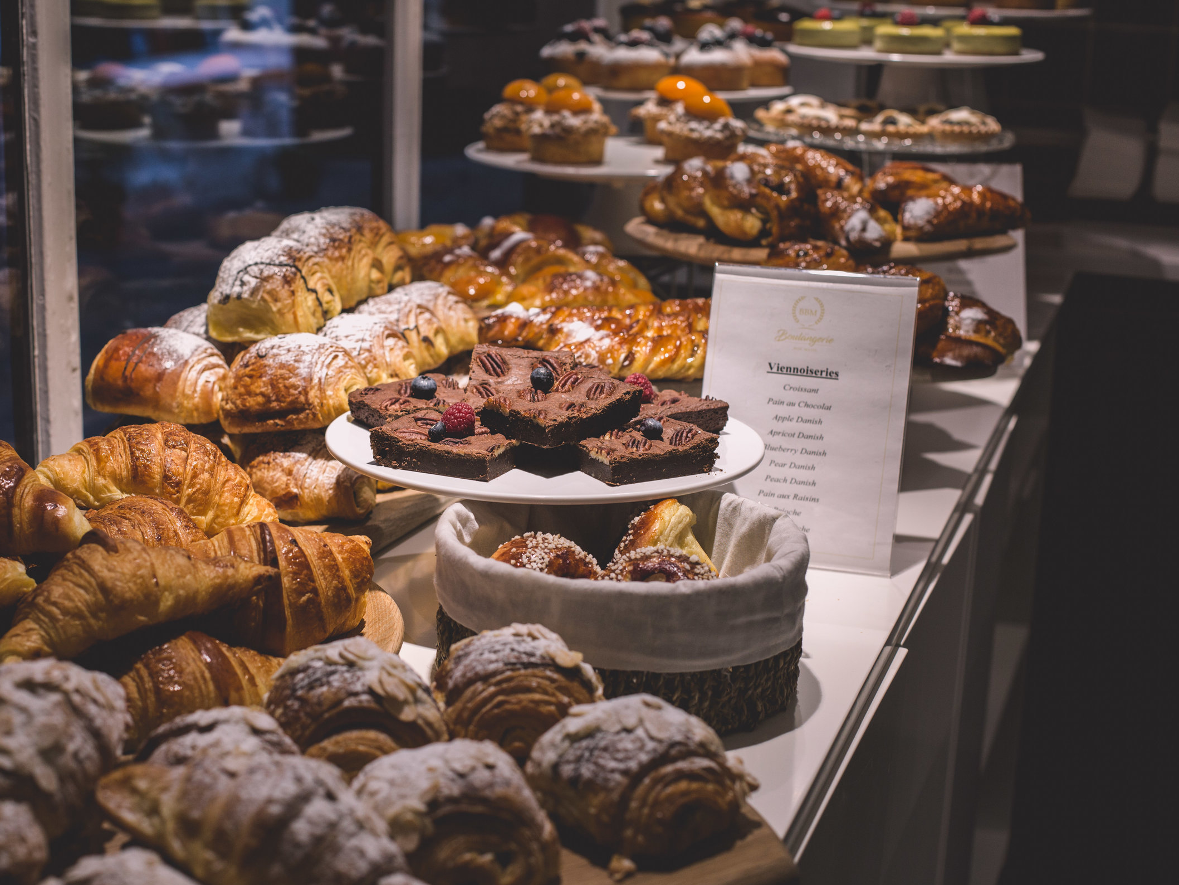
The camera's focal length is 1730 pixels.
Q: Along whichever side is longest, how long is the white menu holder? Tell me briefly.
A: Looks like 20.8 centimeters.
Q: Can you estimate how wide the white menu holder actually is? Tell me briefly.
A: Just about 11.7 centimeters.
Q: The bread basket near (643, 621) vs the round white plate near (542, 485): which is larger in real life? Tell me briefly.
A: The round white plate is physically larger.
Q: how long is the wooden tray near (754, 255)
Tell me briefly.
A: close to 34.3 centimeters
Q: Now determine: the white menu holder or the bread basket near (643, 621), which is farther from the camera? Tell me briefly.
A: The white menu holder, by depth.
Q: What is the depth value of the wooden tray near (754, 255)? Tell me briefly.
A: I'd say 147.2 centimeters.
